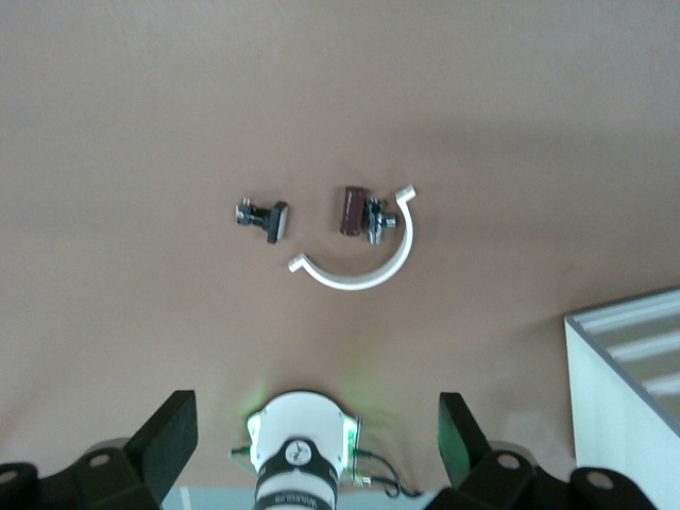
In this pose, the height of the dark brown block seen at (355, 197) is 0.026 meters.
